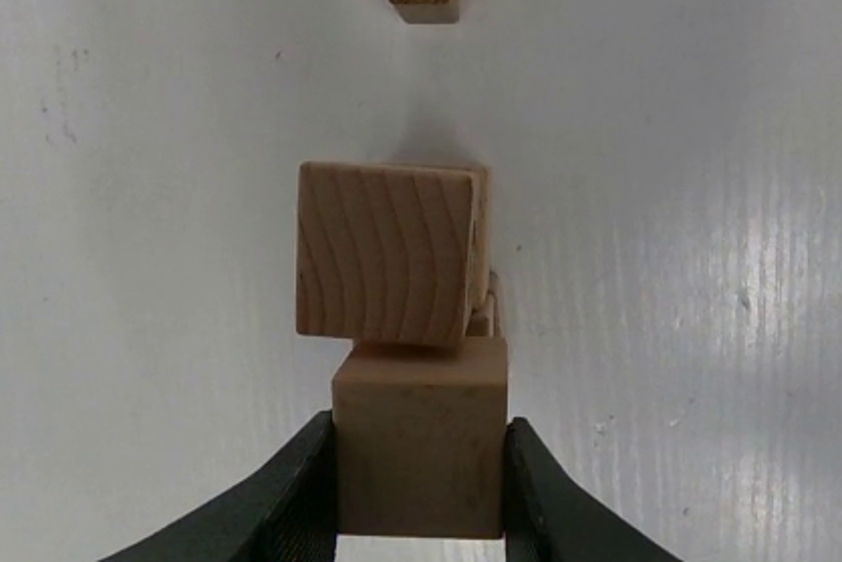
What's the minimum gripper opening that fits around the wood block located at (x=419, y=415)? [inches] Answer in JSON. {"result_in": 1.1}
So how far away from us is the wood block located at (x=419, y=415) in this picture? [inches] Answer in JSON. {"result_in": 5.2}
